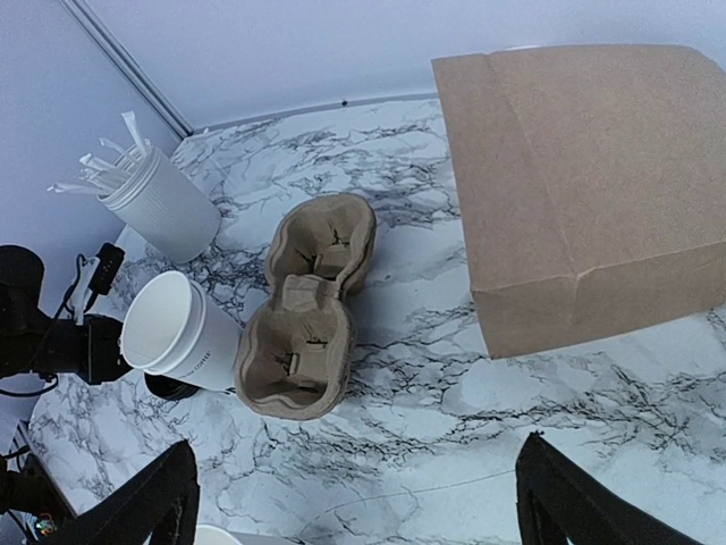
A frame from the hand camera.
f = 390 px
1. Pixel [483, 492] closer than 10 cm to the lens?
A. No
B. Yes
A. No
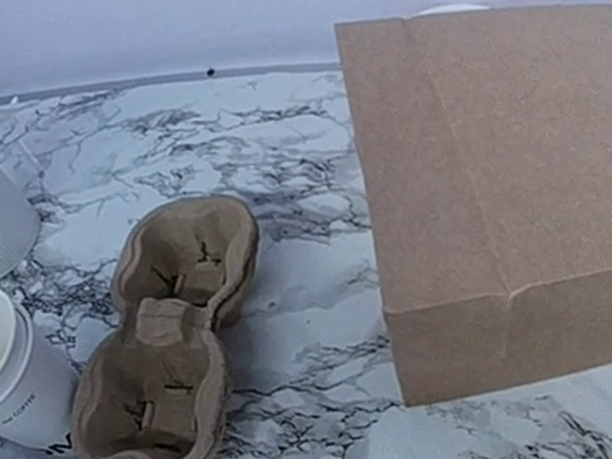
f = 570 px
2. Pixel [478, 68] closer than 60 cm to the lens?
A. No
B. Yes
B. Yes
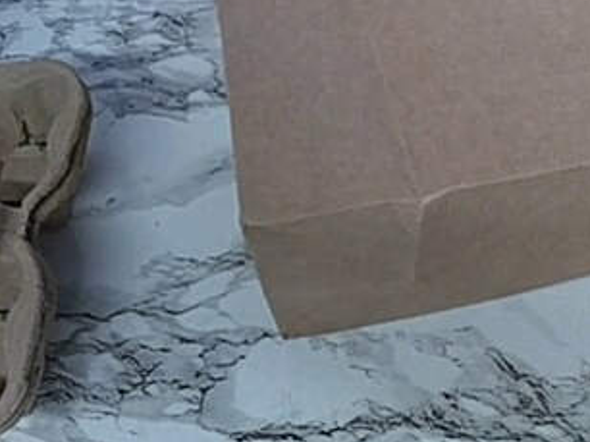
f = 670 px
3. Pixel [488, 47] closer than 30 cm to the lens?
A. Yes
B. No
A. Yes
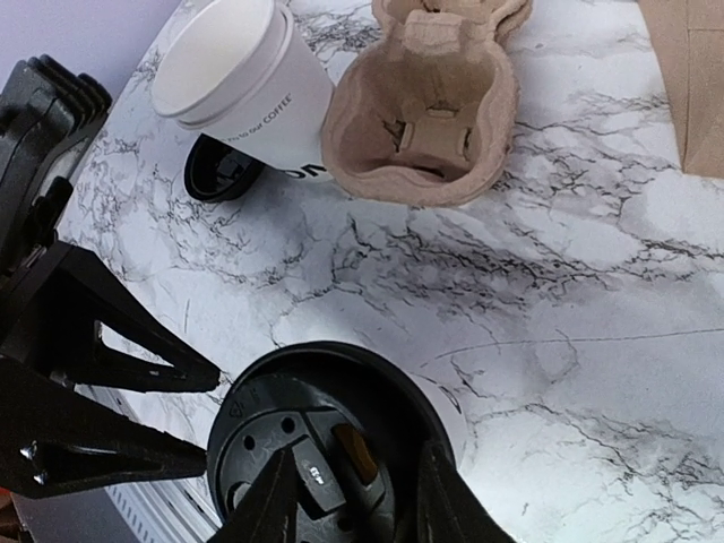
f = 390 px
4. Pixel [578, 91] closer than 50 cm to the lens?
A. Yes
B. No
A. Yes
